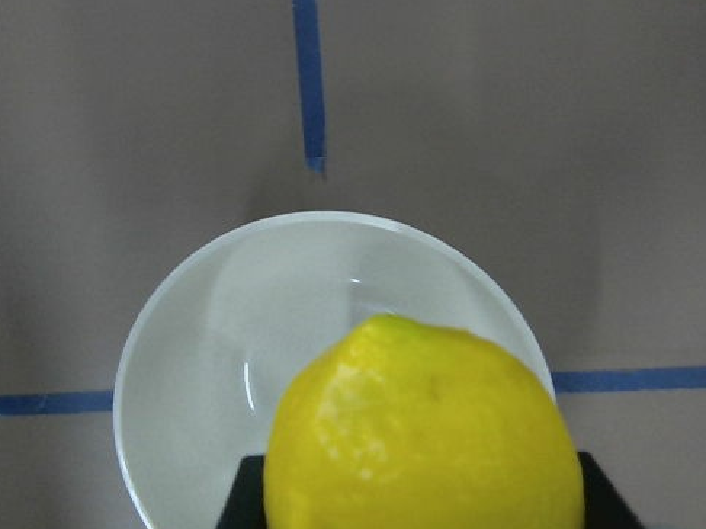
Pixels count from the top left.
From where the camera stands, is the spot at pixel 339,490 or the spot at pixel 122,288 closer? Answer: the spot at pixel 339,490
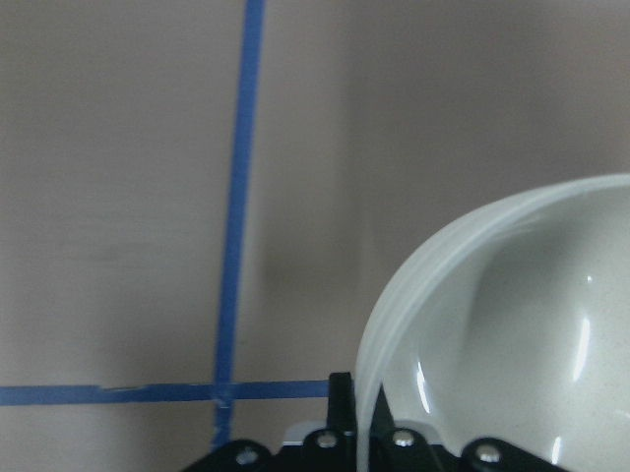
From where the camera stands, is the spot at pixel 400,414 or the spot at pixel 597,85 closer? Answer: the spot at pixel 400,414
